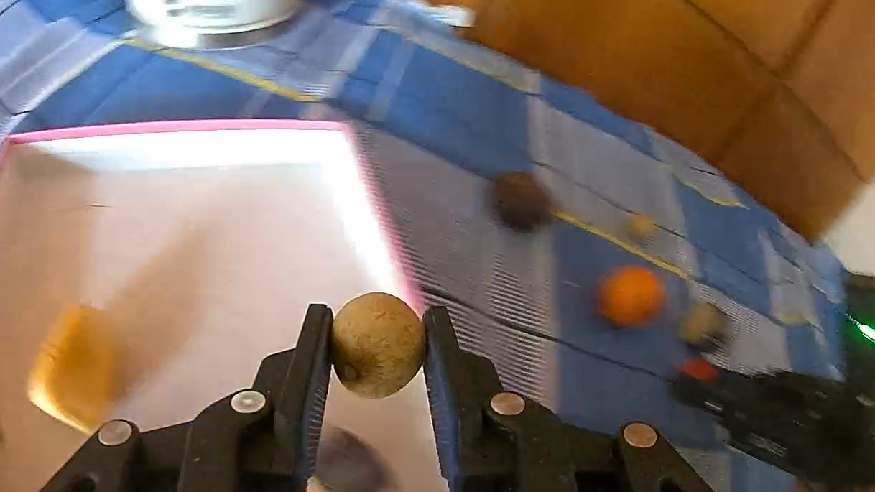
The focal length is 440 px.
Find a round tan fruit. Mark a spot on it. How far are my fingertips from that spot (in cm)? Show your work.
Where the fingertips would meet: at (374, 317), depth ~ 13.1 cm
Round tan fruit: at (377, 353), depth ~ 10.0 cm
Forward = object depth - fingertip depth = 10.0 - 13.1 = -3.1 cm
Right of the fingertips ~ 0.1 cm
Down from the fingertips ~ 0.1 cm
Straight-line distance = sqrt(forward**2 + right**2 + down**2) = sqrt((-3.1)**2 + 0.1**2 + 0.1**2) = 3.1 cm
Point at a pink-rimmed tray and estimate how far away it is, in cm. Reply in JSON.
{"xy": [178, 127], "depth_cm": 20.6}
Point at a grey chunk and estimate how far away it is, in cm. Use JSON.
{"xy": [354, 481], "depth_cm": 12.3}
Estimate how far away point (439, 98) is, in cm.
34.0
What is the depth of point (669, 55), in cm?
41.1
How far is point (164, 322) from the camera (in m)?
0.167
